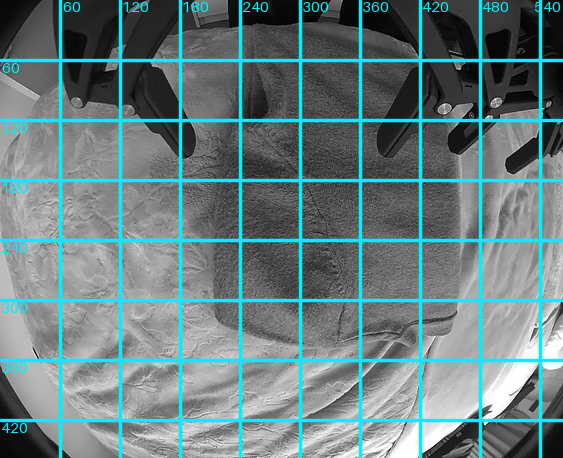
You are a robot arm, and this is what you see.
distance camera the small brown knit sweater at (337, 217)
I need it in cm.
15.6

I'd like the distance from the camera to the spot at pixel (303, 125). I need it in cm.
15.2

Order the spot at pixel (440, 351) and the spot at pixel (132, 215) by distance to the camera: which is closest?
spot at pixel (132, 215)

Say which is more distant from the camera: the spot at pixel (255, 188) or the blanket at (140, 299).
blanket at (140, 299)

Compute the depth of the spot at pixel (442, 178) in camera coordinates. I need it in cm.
15.4

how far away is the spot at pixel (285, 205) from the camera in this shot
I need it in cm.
15.2

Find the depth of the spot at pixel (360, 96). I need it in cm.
14.9

